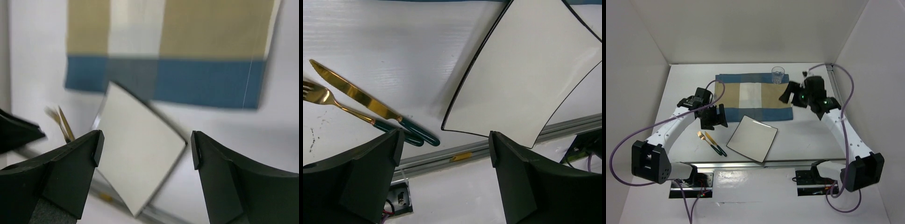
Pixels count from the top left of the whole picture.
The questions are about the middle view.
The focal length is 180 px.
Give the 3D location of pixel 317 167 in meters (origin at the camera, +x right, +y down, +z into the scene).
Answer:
(-0.053, 0.021, 0.071)

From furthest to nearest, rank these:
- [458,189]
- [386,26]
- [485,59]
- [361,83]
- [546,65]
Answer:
[458,189] → [546,65] → [485,59] → [361,83] → [386,26]

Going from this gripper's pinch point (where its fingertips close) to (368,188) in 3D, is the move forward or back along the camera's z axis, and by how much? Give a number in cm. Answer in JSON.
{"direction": "back", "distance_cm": 5.2}

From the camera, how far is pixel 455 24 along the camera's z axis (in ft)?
0.681

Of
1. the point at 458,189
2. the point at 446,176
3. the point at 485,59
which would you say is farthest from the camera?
the point at 458,189

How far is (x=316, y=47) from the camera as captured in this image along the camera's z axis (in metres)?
0.176

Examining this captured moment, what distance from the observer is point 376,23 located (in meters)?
0.181

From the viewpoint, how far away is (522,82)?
293mm

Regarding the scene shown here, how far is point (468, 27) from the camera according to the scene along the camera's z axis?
0.215 metres

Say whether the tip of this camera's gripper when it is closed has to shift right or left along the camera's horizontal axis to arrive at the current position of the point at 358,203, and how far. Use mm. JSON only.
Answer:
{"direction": "left", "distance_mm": 39}

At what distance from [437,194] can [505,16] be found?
0.347 meters

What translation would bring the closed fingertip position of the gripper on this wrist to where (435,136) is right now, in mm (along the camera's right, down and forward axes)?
(-21, 20, 148)

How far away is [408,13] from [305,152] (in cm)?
21.6

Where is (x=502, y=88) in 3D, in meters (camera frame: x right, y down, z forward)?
(0.077, -0.040, 0.285)

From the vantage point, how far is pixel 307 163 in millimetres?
245

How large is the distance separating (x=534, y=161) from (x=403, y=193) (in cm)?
31.6

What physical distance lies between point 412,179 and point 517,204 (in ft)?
0.885

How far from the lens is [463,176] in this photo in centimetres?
37.8

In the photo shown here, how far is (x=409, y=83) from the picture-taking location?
0.229 m

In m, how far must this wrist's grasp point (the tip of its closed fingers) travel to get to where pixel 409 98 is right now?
0.112

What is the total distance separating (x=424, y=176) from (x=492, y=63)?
22.8 centimetres

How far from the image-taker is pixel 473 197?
1.475ft

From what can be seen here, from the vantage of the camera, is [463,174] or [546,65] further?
[463,174]

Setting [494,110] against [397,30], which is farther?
[494,110]

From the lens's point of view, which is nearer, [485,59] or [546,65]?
[485,59]

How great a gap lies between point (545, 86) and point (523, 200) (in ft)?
0.916

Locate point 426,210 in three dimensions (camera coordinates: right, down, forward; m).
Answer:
(-0.058, 0.218, 0.410)
